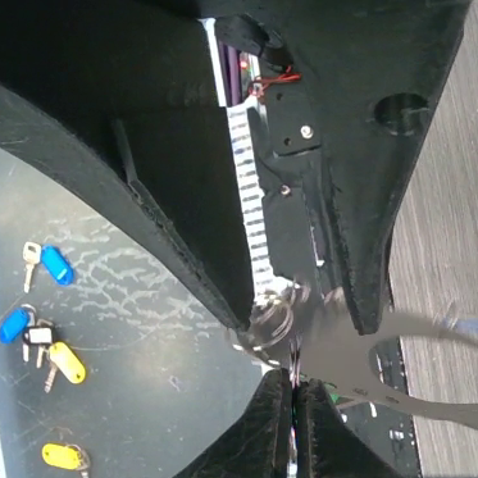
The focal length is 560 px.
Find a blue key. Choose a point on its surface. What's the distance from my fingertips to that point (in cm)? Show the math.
Where the fingertips would meet: pixel (295, 381), depth ≈ 14.9 cm
Blue key: pixel (51, 259), depth ≈ 57.4 cm
Forward = object depth - fingertip depth = 57.4 - 14.9 = 42.5 cm
Right of the fingertips ≈ -26.3 cm
Down from the fingertips ≈ -7.5 cm
Total distance = √(forward² + right² + down²) = √(42.5² + (-26.3)² + (-7.5)²) = 50.5 cm
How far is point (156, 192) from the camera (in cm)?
10.8
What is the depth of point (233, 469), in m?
0.081
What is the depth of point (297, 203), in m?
0.485
